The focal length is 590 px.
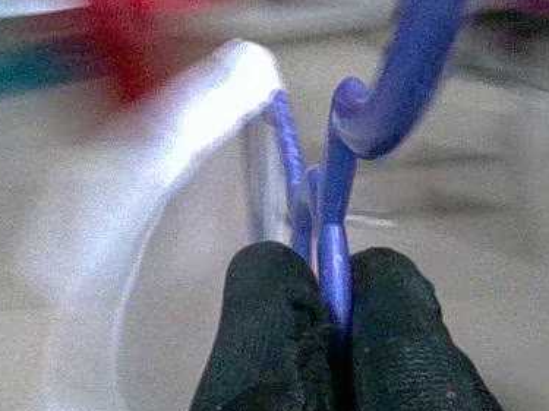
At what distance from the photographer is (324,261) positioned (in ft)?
0.279

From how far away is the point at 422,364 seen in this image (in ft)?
0.204

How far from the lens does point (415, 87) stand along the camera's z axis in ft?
0.206

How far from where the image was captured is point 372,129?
0.068 meters

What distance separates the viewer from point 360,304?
3.08 inches

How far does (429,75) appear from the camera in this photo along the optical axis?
62 mm

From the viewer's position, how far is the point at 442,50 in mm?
60
